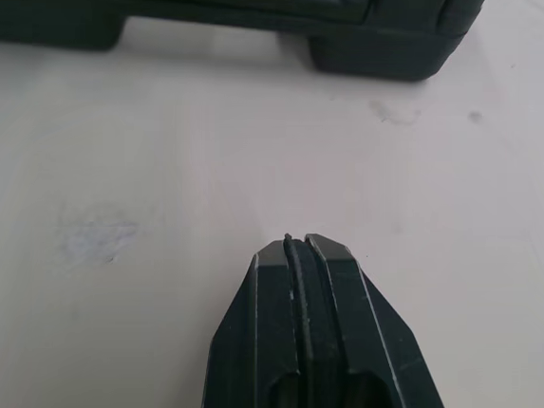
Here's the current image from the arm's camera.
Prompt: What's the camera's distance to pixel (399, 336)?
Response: 60 mm.

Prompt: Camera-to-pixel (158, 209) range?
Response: 122 mm.

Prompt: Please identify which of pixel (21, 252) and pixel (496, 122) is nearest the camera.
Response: Pixel (21, 252).

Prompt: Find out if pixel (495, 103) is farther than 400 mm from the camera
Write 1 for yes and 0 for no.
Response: 0

